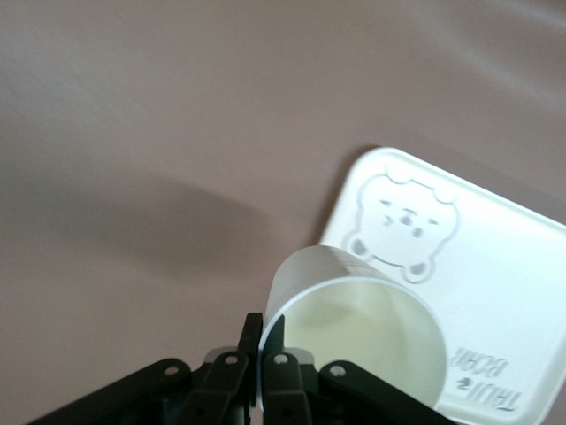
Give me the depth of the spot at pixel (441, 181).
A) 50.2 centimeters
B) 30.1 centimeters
B
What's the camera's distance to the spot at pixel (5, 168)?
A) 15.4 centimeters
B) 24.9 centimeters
B
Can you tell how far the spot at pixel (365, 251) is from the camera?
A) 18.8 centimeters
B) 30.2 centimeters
B
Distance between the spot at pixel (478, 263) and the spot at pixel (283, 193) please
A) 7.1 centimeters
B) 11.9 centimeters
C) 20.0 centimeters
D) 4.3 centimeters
C
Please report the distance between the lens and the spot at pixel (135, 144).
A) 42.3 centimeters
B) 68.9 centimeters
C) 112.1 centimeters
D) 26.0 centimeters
D
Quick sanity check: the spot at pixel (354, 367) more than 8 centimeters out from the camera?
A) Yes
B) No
A
